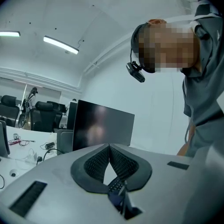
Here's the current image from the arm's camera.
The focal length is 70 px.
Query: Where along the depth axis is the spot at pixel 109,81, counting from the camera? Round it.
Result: ~170 cm.
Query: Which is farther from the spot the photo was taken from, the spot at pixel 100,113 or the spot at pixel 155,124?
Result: The spot at pixel 155,124.
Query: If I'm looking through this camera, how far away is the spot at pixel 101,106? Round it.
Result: ~41 cm.
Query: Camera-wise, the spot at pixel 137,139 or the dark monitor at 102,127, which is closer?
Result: The dark monitor at 102,127.
